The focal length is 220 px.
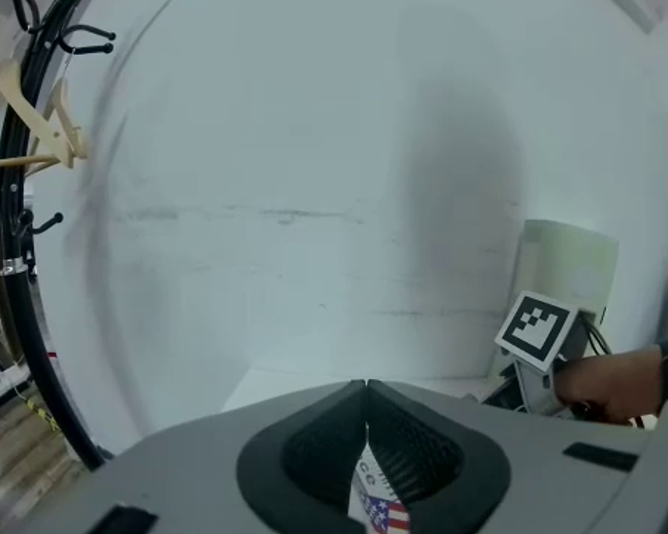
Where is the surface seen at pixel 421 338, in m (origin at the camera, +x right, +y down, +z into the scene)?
(0.152, 0.128, 0.364)

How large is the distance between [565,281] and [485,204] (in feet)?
0.64

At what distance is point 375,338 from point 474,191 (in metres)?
0.30

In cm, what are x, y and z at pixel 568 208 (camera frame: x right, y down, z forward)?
(45.9, -12.0, 29.5)

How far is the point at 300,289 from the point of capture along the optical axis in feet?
1.21

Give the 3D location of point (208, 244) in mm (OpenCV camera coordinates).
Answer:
(-220, -40, 372)

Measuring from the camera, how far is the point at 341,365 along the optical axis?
1.266 feet

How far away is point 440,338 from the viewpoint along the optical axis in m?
0.36

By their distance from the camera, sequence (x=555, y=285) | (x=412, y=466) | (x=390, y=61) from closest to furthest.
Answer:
(x=412, y=466), (x=555, y=285), (x=390, y=61)

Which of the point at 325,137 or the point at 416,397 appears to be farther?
the point at 325,137

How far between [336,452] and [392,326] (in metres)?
0.30

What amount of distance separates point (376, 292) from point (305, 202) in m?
0.18

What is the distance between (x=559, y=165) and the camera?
0.927 feet

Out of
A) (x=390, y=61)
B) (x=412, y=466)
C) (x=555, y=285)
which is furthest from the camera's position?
(x=390, y=61)

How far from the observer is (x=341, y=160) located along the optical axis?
32.7 cm

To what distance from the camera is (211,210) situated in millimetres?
362

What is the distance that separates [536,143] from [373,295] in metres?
0.42

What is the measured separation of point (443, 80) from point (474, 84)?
2.34 inches

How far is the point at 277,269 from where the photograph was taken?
36.7 cm

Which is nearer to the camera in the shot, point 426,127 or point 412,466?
point 412,466

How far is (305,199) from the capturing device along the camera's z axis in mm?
343

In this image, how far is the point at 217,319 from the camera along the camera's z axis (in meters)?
0.40

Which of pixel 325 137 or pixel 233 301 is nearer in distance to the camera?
pixel 325 137
